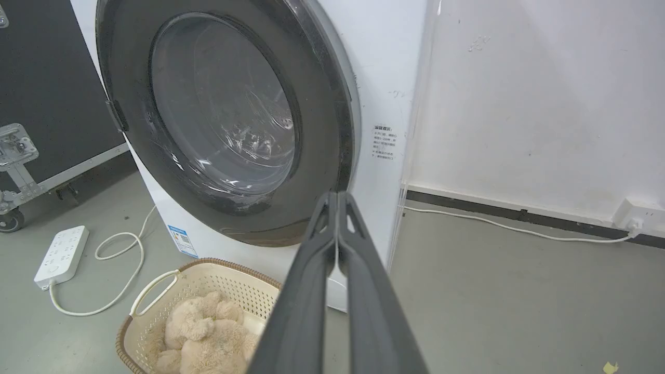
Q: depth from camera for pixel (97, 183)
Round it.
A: Looks like 47 inches.
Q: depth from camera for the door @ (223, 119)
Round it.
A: Looks like 19 inches.
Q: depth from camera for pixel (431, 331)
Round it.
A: Looks like 23 inches.
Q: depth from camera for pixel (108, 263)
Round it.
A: Looks like 31 inches.
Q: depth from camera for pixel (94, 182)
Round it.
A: Looks like 47 inches.
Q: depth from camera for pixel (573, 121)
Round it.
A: Looks like 26 inches.
